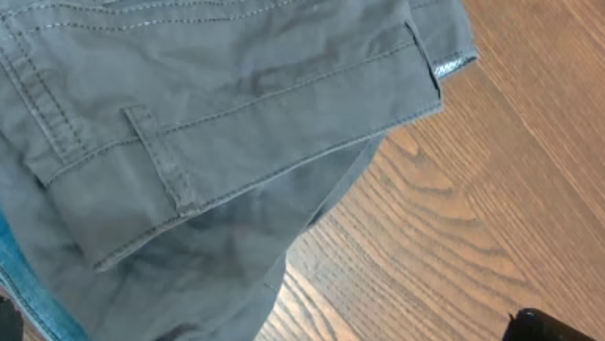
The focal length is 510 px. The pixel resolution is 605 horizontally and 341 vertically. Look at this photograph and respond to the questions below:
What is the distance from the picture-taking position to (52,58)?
0.182 m

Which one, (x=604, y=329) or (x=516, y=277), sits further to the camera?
(x=604, y=329)

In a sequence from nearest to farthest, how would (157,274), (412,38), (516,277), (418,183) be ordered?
(157,274), (412,38), (418,183), (516,277)

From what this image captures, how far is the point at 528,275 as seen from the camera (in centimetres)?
38.9

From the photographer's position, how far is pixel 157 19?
20.7cm

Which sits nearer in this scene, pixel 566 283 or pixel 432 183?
pixel 432 183

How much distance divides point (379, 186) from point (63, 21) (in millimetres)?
218

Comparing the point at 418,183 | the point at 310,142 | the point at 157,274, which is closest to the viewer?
the point at 157,274

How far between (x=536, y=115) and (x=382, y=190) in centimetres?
16.1

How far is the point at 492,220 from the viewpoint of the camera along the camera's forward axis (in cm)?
37.9

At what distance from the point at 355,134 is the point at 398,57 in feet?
0.152

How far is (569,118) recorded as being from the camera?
42.9 centimetres

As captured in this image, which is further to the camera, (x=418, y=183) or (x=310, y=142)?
(x=418, y=183)

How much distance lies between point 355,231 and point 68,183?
0.626ft

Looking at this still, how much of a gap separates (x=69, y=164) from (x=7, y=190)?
2.7 centimetres

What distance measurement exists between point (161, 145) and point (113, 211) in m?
0.031

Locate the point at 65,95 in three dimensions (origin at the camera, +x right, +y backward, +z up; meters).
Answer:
(-0.088, -0.182, 0.028)

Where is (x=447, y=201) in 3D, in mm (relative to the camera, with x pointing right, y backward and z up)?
(99, -362, -21)

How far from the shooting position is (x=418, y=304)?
342 millimetres

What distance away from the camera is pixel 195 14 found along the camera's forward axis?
8.48 inches

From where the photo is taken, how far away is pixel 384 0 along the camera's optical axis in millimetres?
260

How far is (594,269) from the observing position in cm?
42.2

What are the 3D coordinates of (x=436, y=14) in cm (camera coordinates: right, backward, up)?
(7.0, -27.3, 8.3)
